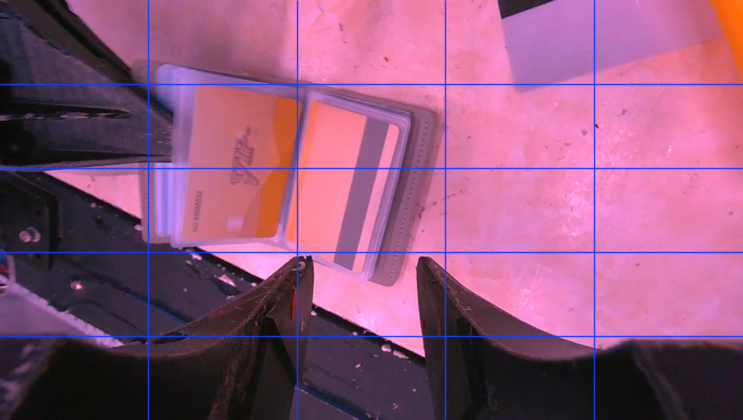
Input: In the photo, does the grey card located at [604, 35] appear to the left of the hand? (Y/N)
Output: N
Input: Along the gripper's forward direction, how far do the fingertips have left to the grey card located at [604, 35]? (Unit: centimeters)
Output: Around 8.6 centimeters forward.
